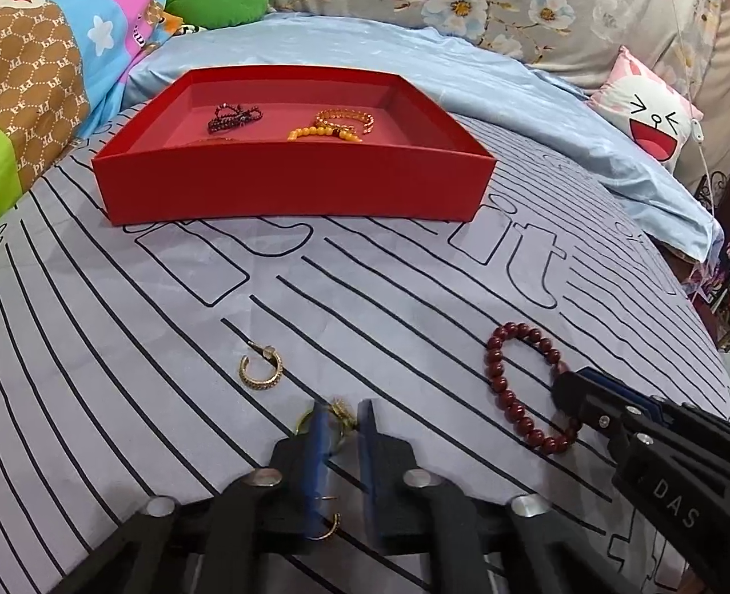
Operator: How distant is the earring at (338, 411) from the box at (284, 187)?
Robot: 12.3 centimeters
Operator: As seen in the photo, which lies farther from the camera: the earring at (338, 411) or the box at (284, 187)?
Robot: the box
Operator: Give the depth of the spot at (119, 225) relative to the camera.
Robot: 17.6 centimeters
